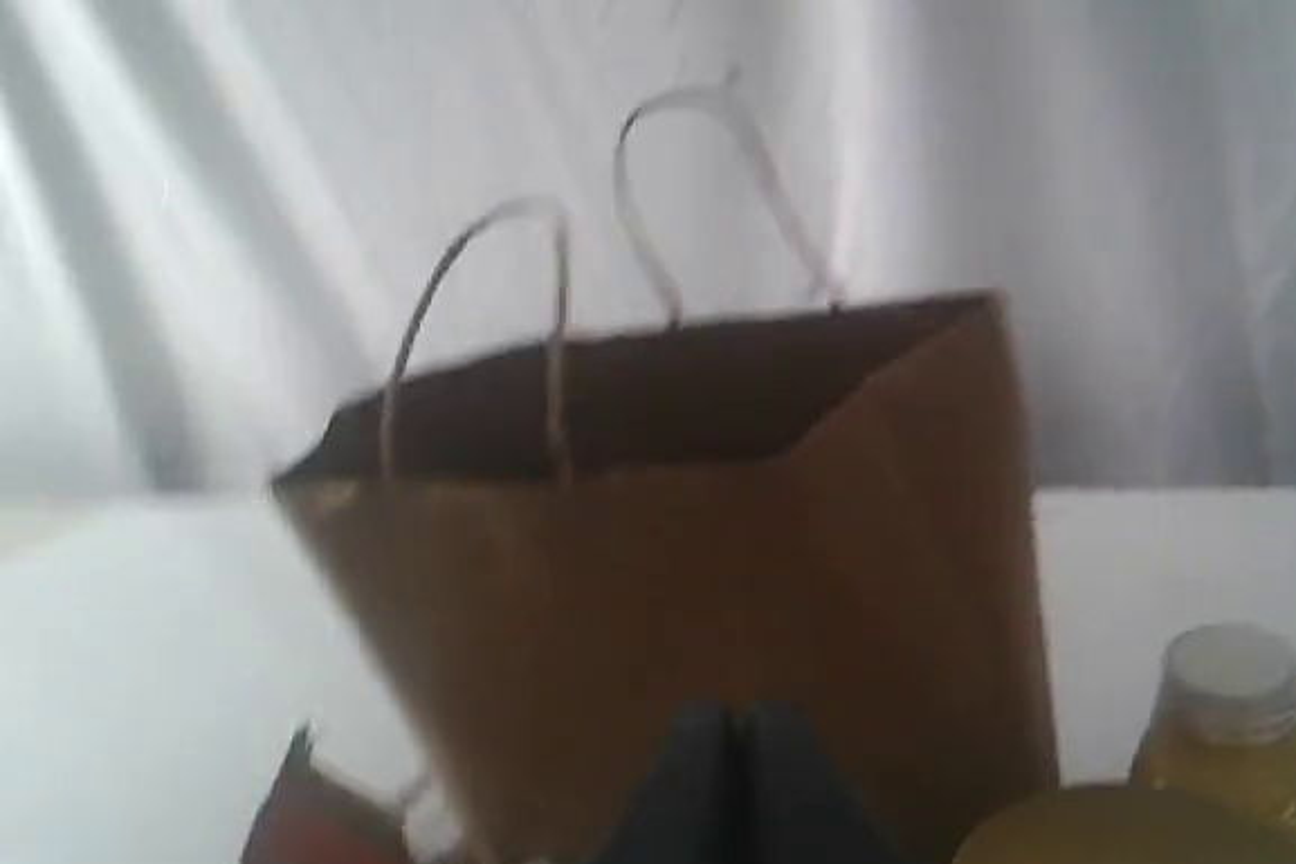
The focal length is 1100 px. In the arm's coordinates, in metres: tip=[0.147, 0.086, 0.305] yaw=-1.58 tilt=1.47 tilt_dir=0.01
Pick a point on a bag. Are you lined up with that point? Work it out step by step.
Bag: at (695, 586)
Where the gripper would land if lowered vertically: below the image
Error right in the image ≈ -0.024 m
Error up in the image ≈ 0.204 m
Image right, in the arm's axes = (cos(yaw), sin(yaw)) = (cos(-1.58), sin(-1.58)) = (-0.009, -1.000)
Image up, in the arm's axes = (-sin(yaw), cos(yaw)) = (1.000, -0.009)
Move = error right · image right + error up · image up = -0.024 · (-0.009, -1.000) + 0.204 · (1.000, -0.009) = (0.204, 0.022) m
Goal = tip + move = (0.147, 0.086) + (0.204, 0.022) = (0.351, 0.108) m
Distance to move = √(0.204² + 0.022²) = 0.205 m
Lined up (within 0.02 m)? 0.205 ≥ 0.02, so no
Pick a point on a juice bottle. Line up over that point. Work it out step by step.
Juice bottle: at (1238, 705)
Where the gripper would land if lowered vertically: below the image
Error right in the image ≈ 0.132 m
Error up in the image ≈ 0.179 m
Image right, in the arm's axes = (cos(yaw), sin(yaw)) = (cos(-1.58), sin(-1.58)) = (-0.009, -1.000)
Image up, in the arm's axes = (-sin(yaw), cos(yaw)) = (1.000, -0.009)
Move = error right · image right + error up · image up = 0.132 · (-0.009, -1.000) + 0.179 · (1.000, -0.009) = (0.178, -0.134) m
Goal = tip + move = (0.147, 0.086) + (0.178, -0.134) = (0.325, -0.048) m
Distance to move = √(0.178² + (-0.134)²) = 0.223 m
Lined up already (within 0.02 m)? 0.223 ≥ 0.02, so no
